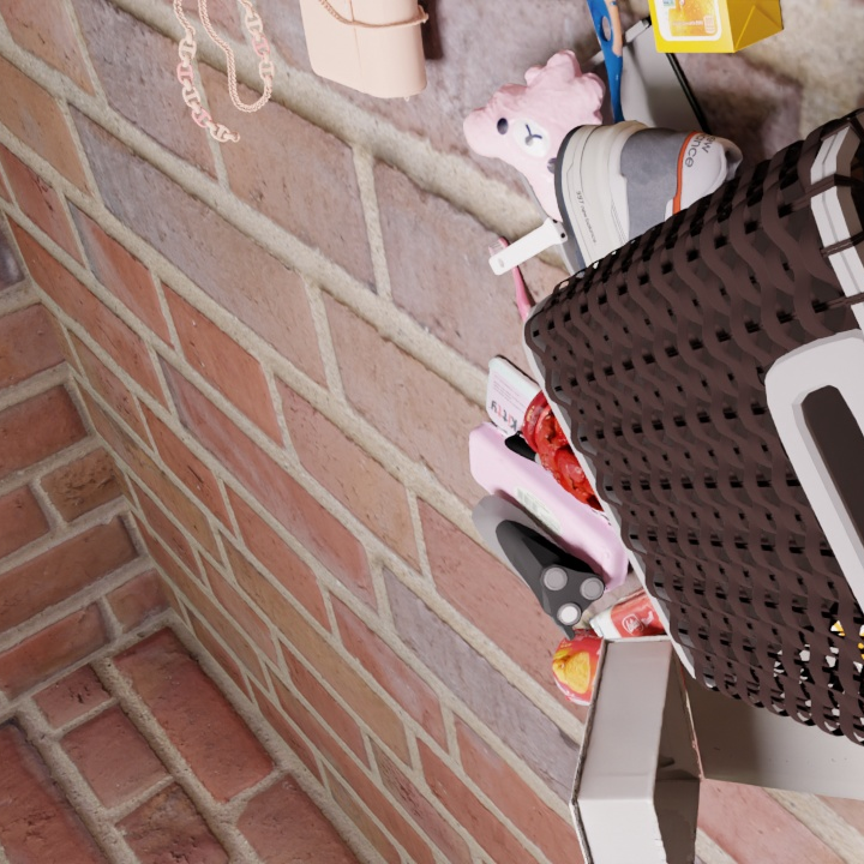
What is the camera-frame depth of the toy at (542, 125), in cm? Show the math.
Opposite edges: (572, 51), (481, 155)
Real size parallel to the image plane ≈ 8.9 cm
Apparent size = √((572 − 481)² + (155 − 51)²) = 138 px
Focal length ≈ 1100 px
Depth = focal length × real size ÷ apparent size = 1100 × 8.9 ÷ 138 = 70.9 cm
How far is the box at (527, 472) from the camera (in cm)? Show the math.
Opposite edges: (491, 359), (617, 586)
Real size parallel to the image plane ≈ 23.6 cm
Apparent size = √((617 − 491)² + (586 − 359)²) = 260 px
Depth = focal length × real size ÷ apparent size = 1100 × 23.6 ÷ 260 = 99.8 cm
